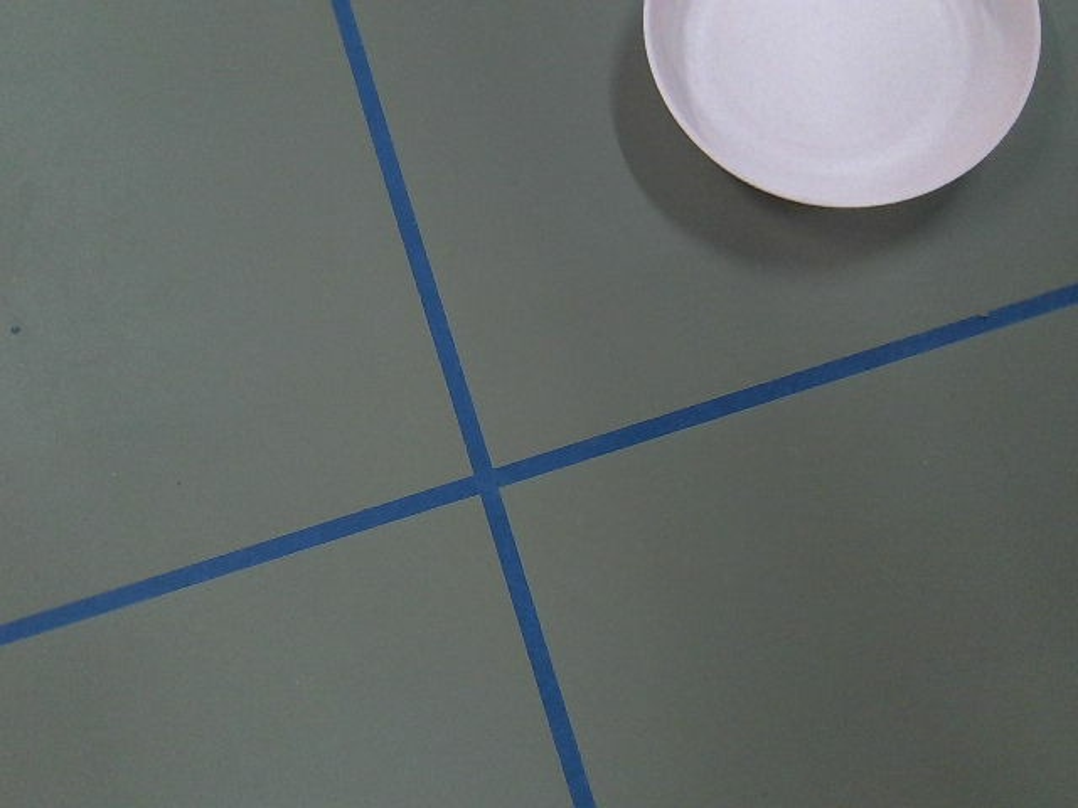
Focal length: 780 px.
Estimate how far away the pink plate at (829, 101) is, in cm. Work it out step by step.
Actual size ≈ 17.7 cm
Opposite edges: (667, 103), (1024, 103)
Size in the image = 1024 − 667 = 357 px
Distance from the camera = focal length × actual size ÷ size in the image = 780 × 17.7 ÷ 357 = 38.7 cm
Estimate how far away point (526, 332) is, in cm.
41.1
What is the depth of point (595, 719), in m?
0.390
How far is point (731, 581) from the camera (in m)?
0.394
